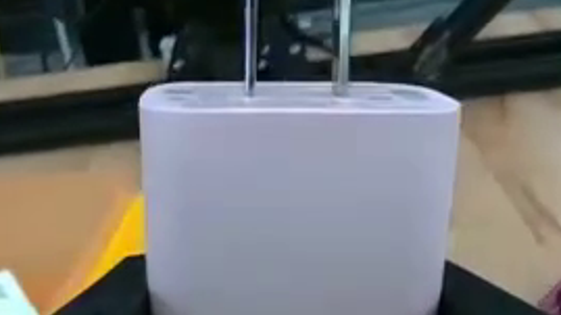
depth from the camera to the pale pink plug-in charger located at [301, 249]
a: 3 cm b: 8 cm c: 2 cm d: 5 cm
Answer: b: 8 cm
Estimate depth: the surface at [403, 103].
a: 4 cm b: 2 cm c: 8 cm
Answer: c: 8 cm
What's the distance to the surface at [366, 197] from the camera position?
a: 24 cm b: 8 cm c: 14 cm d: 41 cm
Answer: b: 8 cm
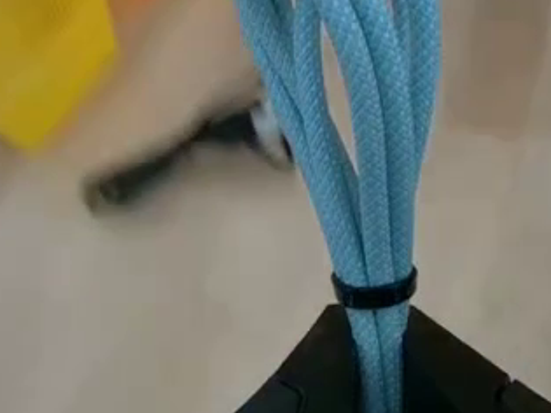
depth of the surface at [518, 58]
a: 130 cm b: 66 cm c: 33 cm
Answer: c: 33 cm
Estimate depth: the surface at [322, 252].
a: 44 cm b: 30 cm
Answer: b: 30 cm
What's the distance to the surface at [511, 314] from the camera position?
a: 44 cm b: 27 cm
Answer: b: 27 cm
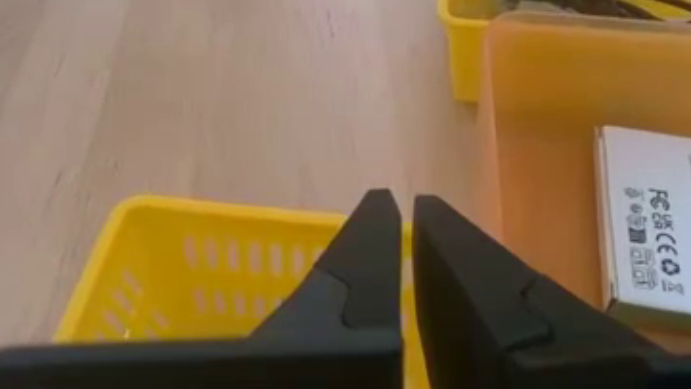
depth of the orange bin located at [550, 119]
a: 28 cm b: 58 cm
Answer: a: 28 cm
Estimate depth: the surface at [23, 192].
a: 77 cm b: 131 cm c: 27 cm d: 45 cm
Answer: c: 27 cm
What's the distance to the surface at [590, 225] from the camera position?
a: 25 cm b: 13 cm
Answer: a: 25 cm
